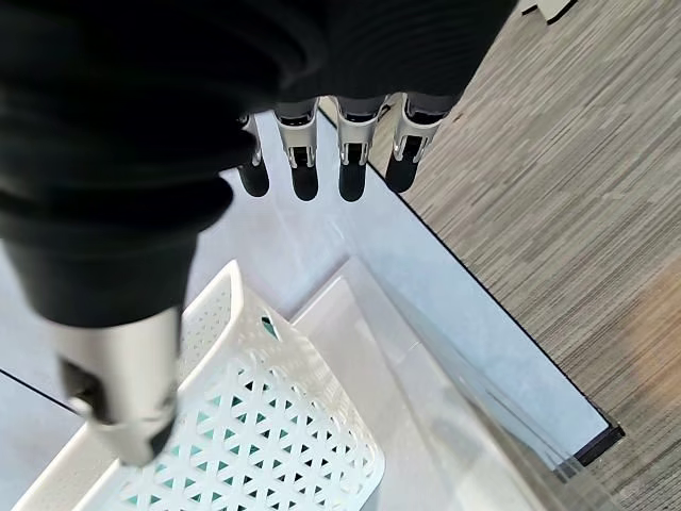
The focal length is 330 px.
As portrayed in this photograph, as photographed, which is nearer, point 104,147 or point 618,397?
point 104,147

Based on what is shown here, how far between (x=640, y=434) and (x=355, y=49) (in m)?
1.093

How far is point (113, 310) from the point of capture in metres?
0.077

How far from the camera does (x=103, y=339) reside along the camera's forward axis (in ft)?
0.269

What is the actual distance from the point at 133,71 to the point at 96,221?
0.028 meters

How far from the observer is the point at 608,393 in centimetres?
86.5

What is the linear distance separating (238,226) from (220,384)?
39.8 cm

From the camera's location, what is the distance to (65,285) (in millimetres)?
69

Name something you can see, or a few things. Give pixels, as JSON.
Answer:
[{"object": "wood-pattern floor", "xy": [564, 213]}]

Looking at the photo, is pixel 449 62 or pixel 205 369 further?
pixel 205 369

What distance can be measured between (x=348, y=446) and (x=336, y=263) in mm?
368

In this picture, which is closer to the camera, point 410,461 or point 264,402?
point 264,402

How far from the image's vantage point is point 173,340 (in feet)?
0.324

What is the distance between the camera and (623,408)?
2.693ft

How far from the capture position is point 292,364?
20.2 centimetres

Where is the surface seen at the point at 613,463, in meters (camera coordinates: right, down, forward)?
(0.653, 0.432, 0.746)

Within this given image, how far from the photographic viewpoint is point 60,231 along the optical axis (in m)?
0.060

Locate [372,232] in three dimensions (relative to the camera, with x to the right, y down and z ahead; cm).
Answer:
(8.3, -6.5, 56.1)
